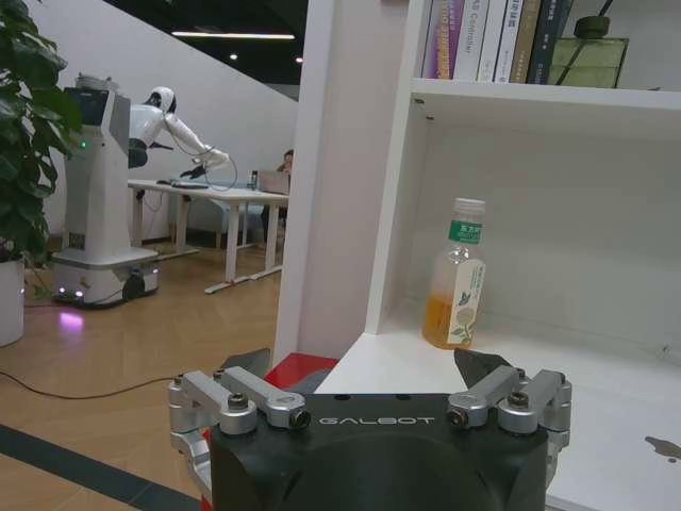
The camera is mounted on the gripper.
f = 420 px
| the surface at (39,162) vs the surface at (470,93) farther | The surface at (39,162). |
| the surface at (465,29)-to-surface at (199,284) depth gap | 9 feet. |
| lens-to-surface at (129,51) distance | 13 feet. |
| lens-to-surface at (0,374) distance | 6 feet. |
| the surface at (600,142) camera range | 2 feet. |
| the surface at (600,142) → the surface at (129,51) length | 14 feet. |
